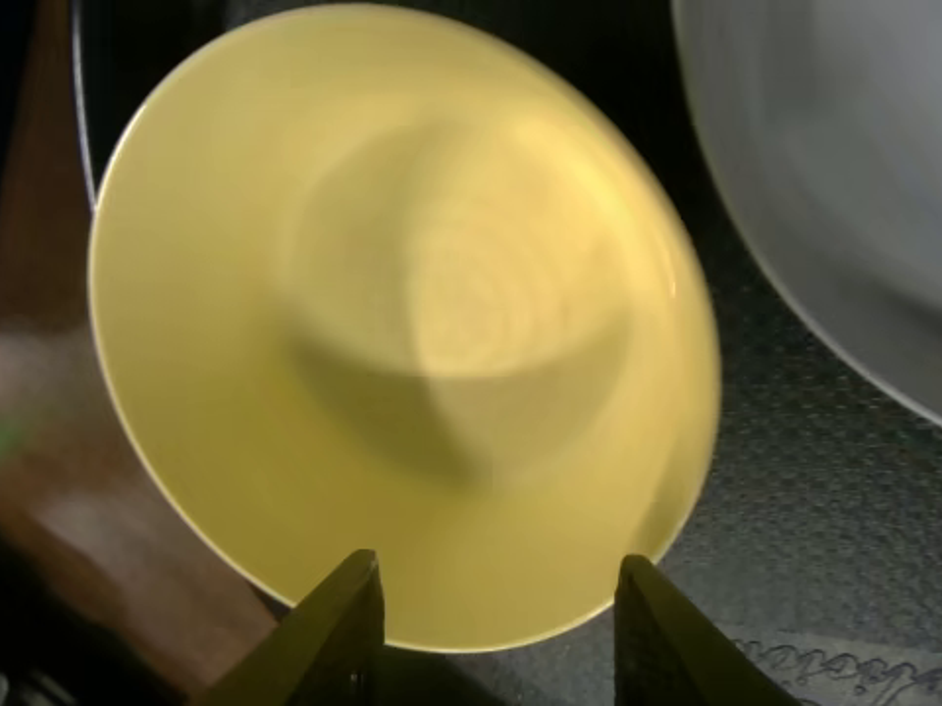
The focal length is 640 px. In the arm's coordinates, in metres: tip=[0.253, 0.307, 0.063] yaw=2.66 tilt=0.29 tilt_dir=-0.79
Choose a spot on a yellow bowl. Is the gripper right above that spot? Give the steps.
Yellow bowl: at (403, 312)
Where the gripper would land: (558, 420)
Error right in the picture ≈ -0.041 m
Error up in the picture ≈ 0.022 m
Picture right, in the arm's axes = (cos(yaw), sin(yaw)) = (cos(2.66), sin(2.66)) = (-0.886, 0.463)
Picture up, in the arm's axes = (-sin(yaw), cos(yaw)) = (-0.463, -0.886)
Move = error right × picture right + error up × picture up = -0.041 × (-0.886, 0.463) + 0.022 × (-0.463, -0.886) = (0.026, -0.038) m
Target = tip + move = (0.253, 0.307) + (0.026, -0.038) = (0.279, 0.269) m
Distance to move = √(0.026² + (-0.038)²) = 0.046 m
Lined up (within 0.02 m)? 0.046 ≥ 0.02, so no
